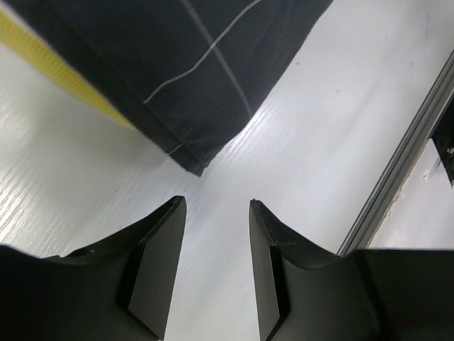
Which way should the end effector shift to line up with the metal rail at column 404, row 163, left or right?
right
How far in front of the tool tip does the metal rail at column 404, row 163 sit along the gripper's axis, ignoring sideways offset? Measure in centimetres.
16.8 centimetres
